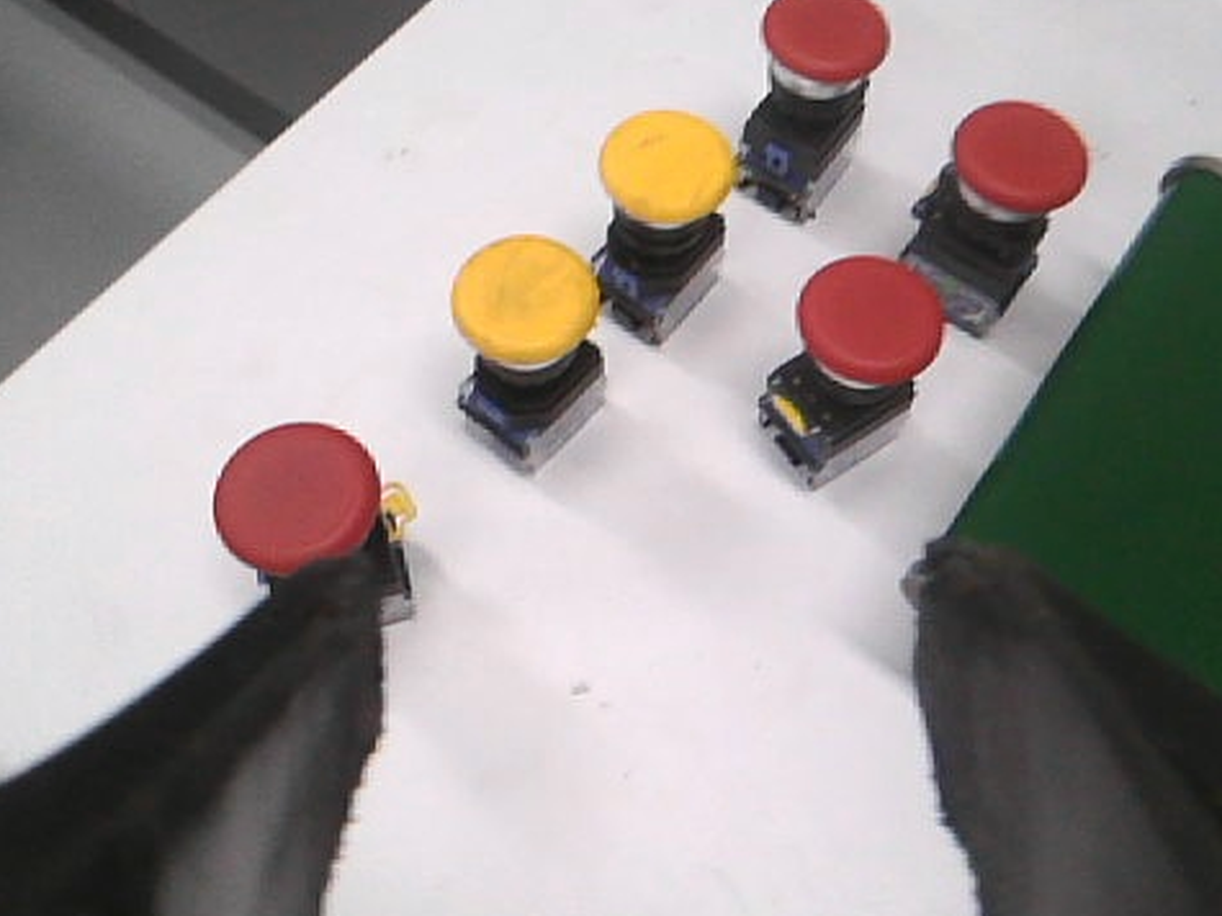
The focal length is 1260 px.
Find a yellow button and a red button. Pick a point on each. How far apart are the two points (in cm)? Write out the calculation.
Yellow button: at (526, 294), depth ≈ 32.5 cm
Red button: at (868, 315), depth ≈ 32.7 cm
Offset across the image ≈ 8.8 cm
Depth offset = 32.7 - 32.5 = 0.2 cm
Total distance = sqrt(offset across the image^2 + depth offset^2) = sqrt(8.8^2 + 0.2^2) = 8.8 cm
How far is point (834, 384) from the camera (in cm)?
33.5
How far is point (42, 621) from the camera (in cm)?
35.1
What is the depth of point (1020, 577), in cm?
10.2
